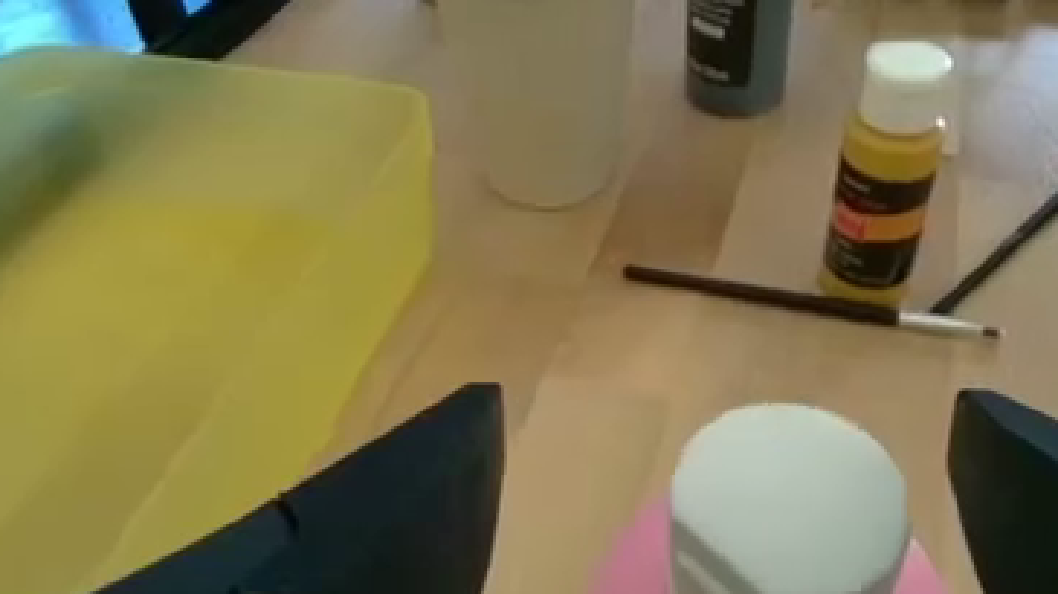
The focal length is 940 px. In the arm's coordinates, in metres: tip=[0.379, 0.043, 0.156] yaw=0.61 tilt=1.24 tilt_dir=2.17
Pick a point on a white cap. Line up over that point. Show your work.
White cap: at (784, 517)
Where the gripper would land: (723, 440)
Offset right in the image ≈ 0.006 m
Offset up in the image ≈ -0.011 m
Image right, in the arm's axes = (cos(yaw), sin(yaw)) = (cos(0.61), sin(0.61)) = (0.820, 0.573)
Image up, in the arm's axes = (-sin(yaw), cos(yaw)) = (-0.573, 0.820)
Move = offset right · image right + offset up · image up = 0.006 · (0.820, 0.573) + (-0.011) · (-0.573, 0.820) = (0.011, -0.006) m
Target = tip + move = (0.379, 0.043) + (0.011, -0.006) = (0.390, 0.037) m
Length of the move = √(0.011² + (-0.006)²) = 0.013 m
Already lined up (within 0.02 m)? 0.013 < 0.02, so yes
